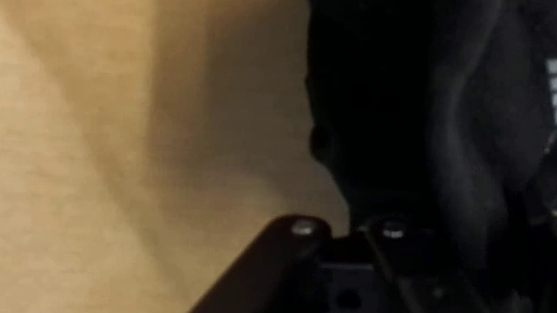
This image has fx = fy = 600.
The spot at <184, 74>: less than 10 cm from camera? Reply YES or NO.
NO

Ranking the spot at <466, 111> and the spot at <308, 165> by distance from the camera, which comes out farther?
The spot at <308, 165> is more distant.

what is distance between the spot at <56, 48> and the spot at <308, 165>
Around 7.7 cm.

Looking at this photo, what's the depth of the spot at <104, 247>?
The camera is 19.9 cm from the spot at <104, 247>.

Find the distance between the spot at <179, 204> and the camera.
Close to 19.2 cm.

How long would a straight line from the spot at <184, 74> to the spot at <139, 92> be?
I get 1.4 cm.

